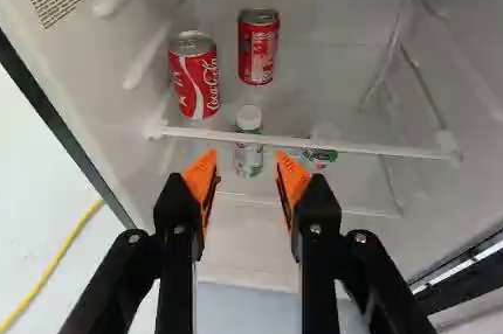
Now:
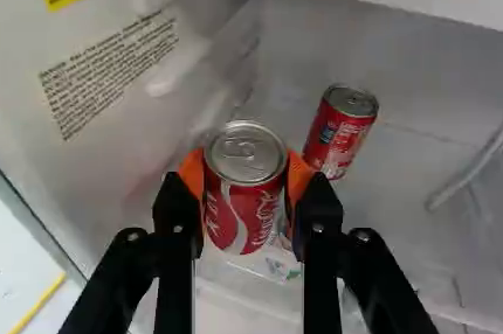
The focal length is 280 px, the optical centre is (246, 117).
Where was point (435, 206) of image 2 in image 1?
[365, 106]
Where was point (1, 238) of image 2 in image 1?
[11, 212]
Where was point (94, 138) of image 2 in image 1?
[63, 34]
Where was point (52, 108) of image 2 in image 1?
[34, 6]
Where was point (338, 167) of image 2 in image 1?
[264, 72]
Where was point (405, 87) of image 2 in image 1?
[316, 7]
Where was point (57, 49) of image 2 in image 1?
out of view
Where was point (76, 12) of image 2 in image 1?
out of view
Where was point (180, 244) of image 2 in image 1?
on the gripper
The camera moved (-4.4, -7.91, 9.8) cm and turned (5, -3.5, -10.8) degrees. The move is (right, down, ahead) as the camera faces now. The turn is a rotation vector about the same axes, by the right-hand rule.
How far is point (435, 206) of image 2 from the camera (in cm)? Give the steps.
Match in image 1: (365, 106)
Lens distortion: small
With the camera's turn undone = (365, 106) rotated by (-5, 3.5, 10.8) degrees = (384, 155)
Disparity in x = 384 - 435 = -51 px
Pixels from centre = 384 - 246 = 138 px
Depth = (focal length * move right - pixels from centre * move ahead) / disparity = (280 * (-4.4) - 138 * 9.8) / (-51) = (-1232 - 1352.4) / (-51) = -2584.4 / (-51) = 50.7 cm
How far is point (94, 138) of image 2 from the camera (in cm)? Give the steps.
Match in image 1: (63, 34)
Lens distortion: small
With the camera's turn undone = (63, 34) rotated by (-5, 3.5, 10.8) degrees = (106, 33)
Disparity in y = 33 - 138 = -105 px
Pixels from centre = 33 - 117 = -84 px
Depth = (focal length * move down - pixels from centre * move ahead) / disparity = (280 * (-7.91) - (-84) * 9.8) / (-105) = (-2214.8 - (-823.2)) / (-105) = -1391.6 / (-105) = 13.3 cm
